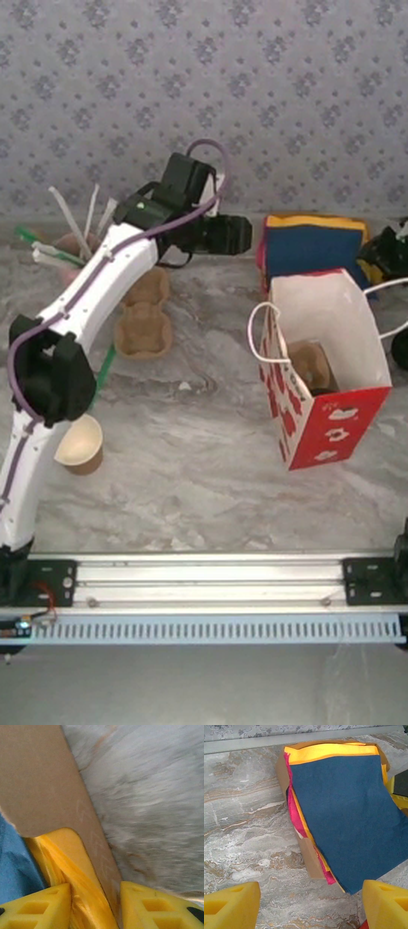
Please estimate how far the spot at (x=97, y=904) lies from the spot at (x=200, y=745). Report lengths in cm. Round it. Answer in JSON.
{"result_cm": 9}

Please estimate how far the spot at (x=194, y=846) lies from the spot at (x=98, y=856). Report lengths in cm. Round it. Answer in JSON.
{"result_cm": 5}

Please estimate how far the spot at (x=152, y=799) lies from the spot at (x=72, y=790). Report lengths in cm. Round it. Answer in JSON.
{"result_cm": 4}

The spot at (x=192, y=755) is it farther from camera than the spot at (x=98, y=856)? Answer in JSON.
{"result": false}

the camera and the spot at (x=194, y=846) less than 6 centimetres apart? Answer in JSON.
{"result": false}

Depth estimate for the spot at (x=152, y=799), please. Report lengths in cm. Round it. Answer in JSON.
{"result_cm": 9}

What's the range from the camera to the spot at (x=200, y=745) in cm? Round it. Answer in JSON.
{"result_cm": 7}

